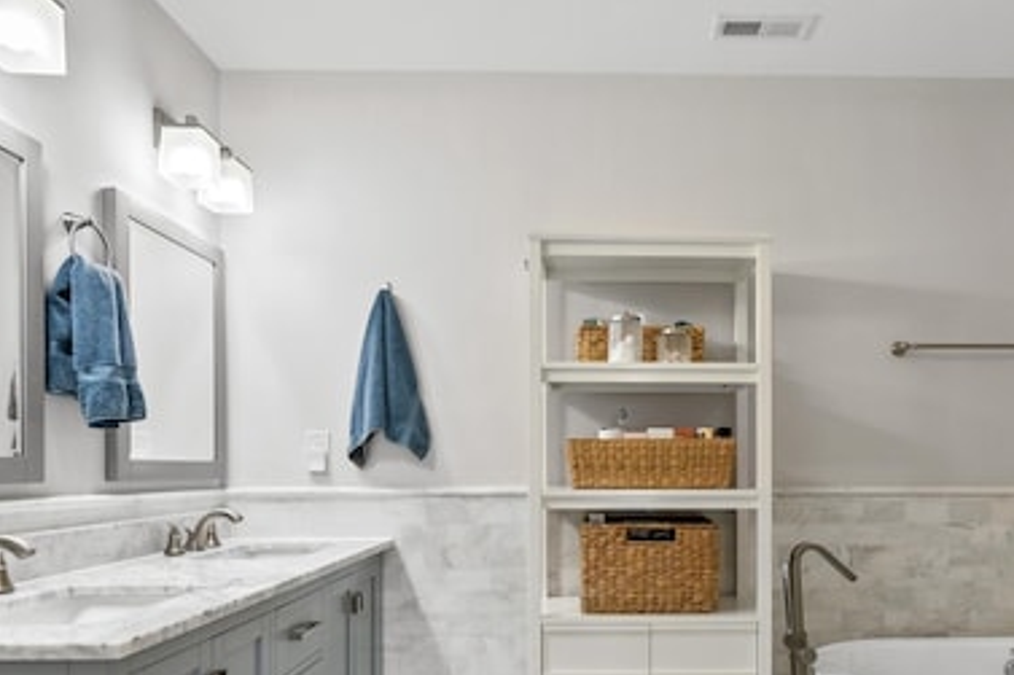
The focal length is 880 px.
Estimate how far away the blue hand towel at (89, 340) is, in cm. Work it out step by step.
Edges: (69, 254), (102, 428)
Physical size ≈ 41.1 cm
Size in pixels = √((102 − 69)² + (428 − 254)²) = 177 px
Distance = focal length × physical size / size in pixels = 880 × 41.1 / 177 = 204.3 cm
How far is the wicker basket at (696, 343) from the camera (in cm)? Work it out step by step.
Edges: (641, 343), (705, 343)
Physical size ≈ 20.3 cm
Size in pixels = 705 − 641 = 64 px
Distance = focal length × physical size / size in pixels = 880 × 20.3 / 64 = 279.1 cm
